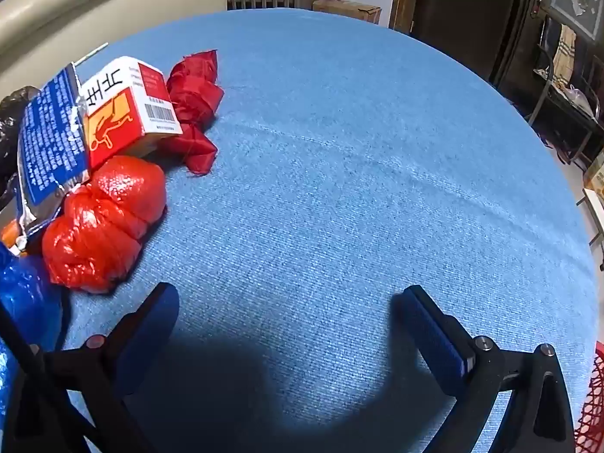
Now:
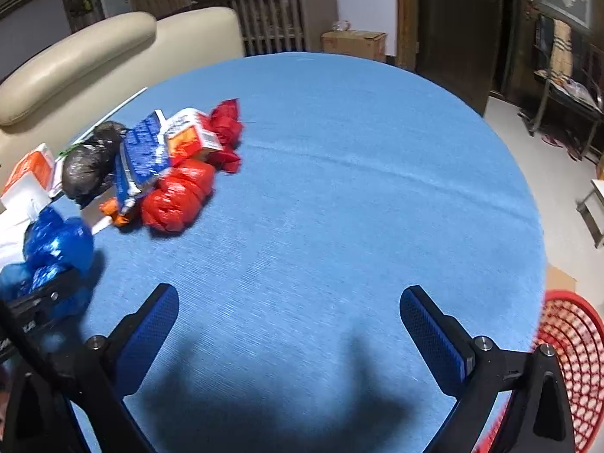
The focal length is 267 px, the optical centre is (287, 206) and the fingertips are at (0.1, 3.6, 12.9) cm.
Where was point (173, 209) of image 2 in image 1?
[81, 263]
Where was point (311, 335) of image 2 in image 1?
out of view
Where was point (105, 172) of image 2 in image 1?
[8, 173]
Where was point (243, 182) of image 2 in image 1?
[216, 193]
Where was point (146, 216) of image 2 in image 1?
[49, 269]
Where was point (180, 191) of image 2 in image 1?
[88, 226]
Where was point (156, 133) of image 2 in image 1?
[66, 105]
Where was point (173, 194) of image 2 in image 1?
[77, 233]
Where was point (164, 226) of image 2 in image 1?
[77, 288]
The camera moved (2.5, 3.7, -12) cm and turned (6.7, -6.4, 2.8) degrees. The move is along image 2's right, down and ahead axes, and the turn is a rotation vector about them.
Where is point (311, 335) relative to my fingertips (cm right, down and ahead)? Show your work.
In image 1: out of view, so can't triangulate
Depth by eye: about 15.7 cm
Right of the camera: about 1.6 cm
Down from the camera: about 8.3 cm
From the fingertips = (right, down, depth) - fingertips = (1.6, 8.3, 15.7) - (0.1, 3.6, 12.9) = (1.5, 4.7, 2.8) cm
Would the fingertips close on that exact spot? no
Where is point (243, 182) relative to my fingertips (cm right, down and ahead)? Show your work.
In image 1: (216, 193)
Lens distortion: small
Without the rotation = (216, 193) rotated by (-6.7, 6.4, -2.8) degrees = (247, 227)
Disparity in y = 227 - 182 = 45 px
Pixels from centre = 227 - 206 = 21 px
Depth = (focal length * move down - pixels from centre * move ahead) / disparity = (267 * 3.7 - 21 * (-12)) / 45 = (987.9 - (-252)) / 45 = 1239.9 / 45 = 27.6 cm
Right of the camera = (x - centre x) * depth / focal length = (243 - 287) * 27.6 / 267 = -4.5 cm
Down from the camera = (y - centre y) * depth / focal length = (182 - 206) * 27.6 / 267 = -2.5 cm
From the fingertips = (right, down, depth) - fingertips = (-4.5, -2.5, 27.6) - (0.1, 3.6, 12.9) = (-4.6, -6.1, 14.7) cm
Would the fingertips close on that exact spot? no
